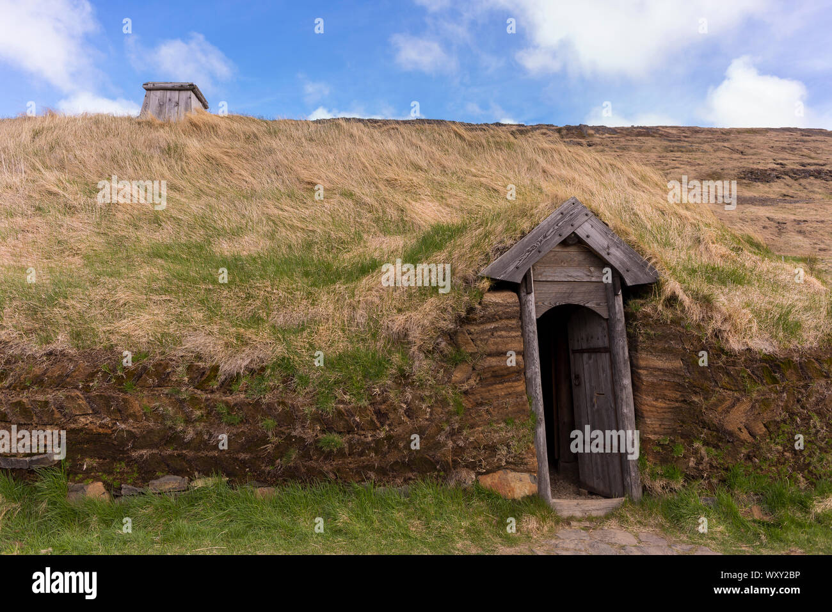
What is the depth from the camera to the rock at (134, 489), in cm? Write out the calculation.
Opposite edges: (120, 490), (146, 490)
Actual size parallel to the image plane ~ 28.1 cm
Apparent size = 146 - 120 = 26 px
Focal length ~ 500 px
Distance from the camera = focal length * actual size / apparent size = 500 * 28.1 / 26 = 540.4 cm
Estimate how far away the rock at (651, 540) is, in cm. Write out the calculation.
Opposite edges: (639, 540), (668, 541)
Actual size parallel to the image plane ~ 32.1 cm
Apparent size = sqrt((668 - 639)**2 + (541 - 540)**2) = 29 px
Distance from the camera = focal length * actual size / apparent size = 500 * 32.1 / 29 = 553.4 cm
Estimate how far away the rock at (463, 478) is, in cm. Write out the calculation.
Opposite edges: (447, 479), (476, 479)
Actual size parallel to the image plane ~ 33.5 cm
Apparent size = 476 - 447 = 29 px
Distance from the camera = focal length * actual size / apparent size = 500 * 33.5 / 29 = 577.6 cm
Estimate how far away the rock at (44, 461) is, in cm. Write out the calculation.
Opposite edges: (29, 464), (58, 460)
Actual size parallel to the image plane ~ 33.1 cm
Apparent size = sqrt((58 - 29)**2 + (464 - 460)**2) = 29 px
Distance from the camera = focal length * actual size / apparent size = 500 * 33.1 / 29 = 570.7 cm
